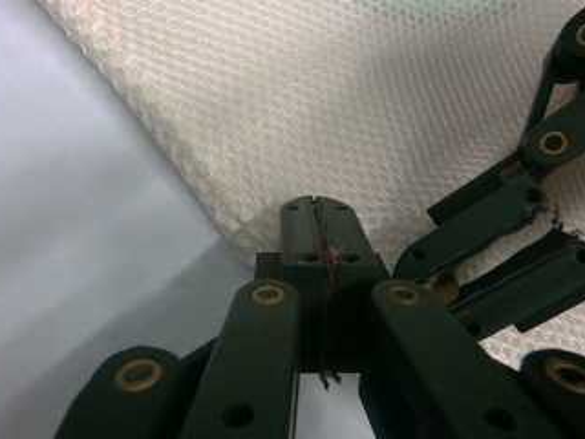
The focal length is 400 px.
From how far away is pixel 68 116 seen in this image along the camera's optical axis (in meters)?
0.106

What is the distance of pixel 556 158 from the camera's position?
8.8 centimetres

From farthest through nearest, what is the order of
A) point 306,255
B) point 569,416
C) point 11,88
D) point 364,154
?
point 364,154
point 11,88
point 306,255
point 569,416

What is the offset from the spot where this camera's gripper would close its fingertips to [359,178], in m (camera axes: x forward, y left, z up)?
(0.014, -0.016, 0.015)

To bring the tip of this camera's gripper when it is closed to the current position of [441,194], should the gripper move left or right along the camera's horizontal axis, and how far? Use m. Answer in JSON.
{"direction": "right", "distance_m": 0.044}

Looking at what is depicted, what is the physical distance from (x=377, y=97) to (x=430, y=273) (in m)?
0.066

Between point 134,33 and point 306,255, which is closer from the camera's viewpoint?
point 306,255

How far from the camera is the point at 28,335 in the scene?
0.287ft

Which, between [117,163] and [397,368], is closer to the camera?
[397,368]

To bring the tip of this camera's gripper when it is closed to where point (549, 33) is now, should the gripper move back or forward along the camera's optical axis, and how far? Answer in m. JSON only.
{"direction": "forward", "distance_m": 0.061}

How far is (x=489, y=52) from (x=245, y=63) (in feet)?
0.334

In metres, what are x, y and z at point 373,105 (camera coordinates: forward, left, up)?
(0.137, -0.028, 0.039)

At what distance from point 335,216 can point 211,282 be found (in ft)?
0.125

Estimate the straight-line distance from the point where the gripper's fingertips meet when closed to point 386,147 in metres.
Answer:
0.042

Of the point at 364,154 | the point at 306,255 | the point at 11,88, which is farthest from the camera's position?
the point at 364,154

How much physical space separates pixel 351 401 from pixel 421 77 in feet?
0.371

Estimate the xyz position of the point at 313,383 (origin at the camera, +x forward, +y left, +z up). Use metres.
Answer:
(0.102, -0.005, -0.042)

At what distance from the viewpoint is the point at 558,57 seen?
94 mm

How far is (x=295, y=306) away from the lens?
64 mm

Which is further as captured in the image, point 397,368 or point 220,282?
point 220,282

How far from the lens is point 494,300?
3.91 inches

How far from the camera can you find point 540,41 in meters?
0.170

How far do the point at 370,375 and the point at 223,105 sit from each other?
85 mm

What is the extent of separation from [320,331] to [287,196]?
4.3cm

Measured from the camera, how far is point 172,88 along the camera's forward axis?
11.4cm

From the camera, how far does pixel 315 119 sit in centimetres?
12.7

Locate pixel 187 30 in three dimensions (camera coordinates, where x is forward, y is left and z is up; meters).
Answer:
(0.121, 0.033, 0.058)
